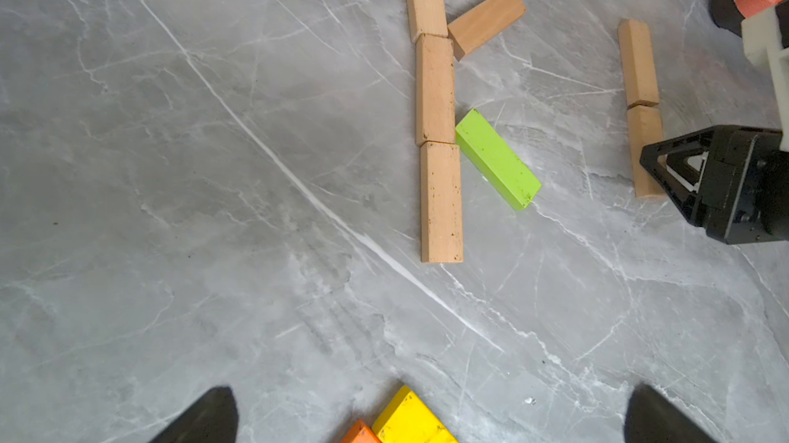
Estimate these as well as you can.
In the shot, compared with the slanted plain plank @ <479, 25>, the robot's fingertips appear lower.
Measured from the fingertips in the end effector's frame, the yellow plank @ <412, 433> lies 0.8 cm left, 13.2 cm down and 8.1 cm forward.
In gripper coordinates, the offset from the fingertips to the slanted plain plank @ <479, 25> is 4.0 cm right, 5.2 cm up and 26.3 cm forward.
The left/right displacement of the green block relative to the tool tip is 4.3 cm right.
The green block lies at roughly 28.7 cm from the camera.
